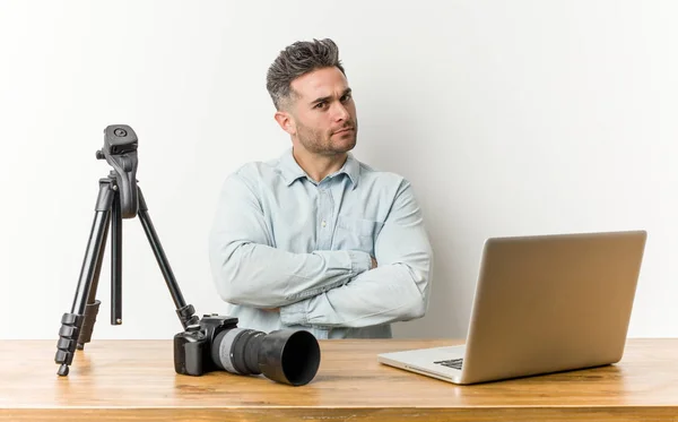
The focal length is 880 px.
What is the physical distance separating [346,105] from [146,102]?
804mm

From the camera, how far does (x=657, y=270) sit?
3.39 metres

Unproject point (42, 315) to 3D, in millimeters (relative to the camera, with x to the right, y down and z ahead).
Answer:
(-1137, 398, 3355)

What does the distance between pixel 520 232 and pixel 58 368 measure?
6.81 feet

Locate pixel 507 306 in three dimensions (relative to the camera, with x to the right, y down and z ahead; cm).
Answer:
(29, 16, 149)

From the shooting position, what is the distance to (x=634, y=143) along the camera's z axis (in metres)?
3.35

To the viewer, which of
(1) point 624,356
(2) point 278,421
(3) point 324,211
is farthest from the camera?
(3) point 324,211

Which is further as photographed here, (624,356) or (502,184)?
(502,184)

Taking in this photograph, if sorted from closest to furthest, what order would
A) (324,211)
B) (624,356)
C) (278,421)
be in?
(278,421) < (624,356) < (324,211)

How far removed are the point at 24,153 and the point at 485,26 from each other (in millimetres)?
1812

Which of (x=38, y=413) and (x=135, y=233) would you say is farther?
(x=135, y=233)

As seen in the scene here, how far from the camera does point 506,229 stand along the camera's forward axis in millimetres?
3391

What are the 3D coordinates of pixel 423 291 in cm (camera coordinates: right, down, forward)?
(25, 24, 265)

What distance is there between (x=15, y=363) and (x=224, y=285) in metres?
0.93

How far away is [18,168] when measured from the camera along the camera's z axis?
10.8 ft

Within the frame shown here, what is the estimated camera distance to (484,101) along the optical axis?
3.35 m

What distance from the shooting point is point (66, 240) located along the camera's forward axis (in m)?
3.33

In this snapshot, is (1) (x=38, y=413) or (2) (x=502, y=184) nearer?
(1) (x=38, y=413)

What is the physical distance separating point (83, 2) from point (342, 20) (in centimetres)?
98

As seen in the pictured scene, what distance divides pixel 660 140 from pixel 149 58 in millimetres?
1967

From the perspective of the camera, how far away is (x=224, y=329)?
1675mm

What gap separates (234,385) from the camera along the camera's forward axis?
5.09 feet

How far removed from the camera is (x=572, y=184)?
11.1 ft
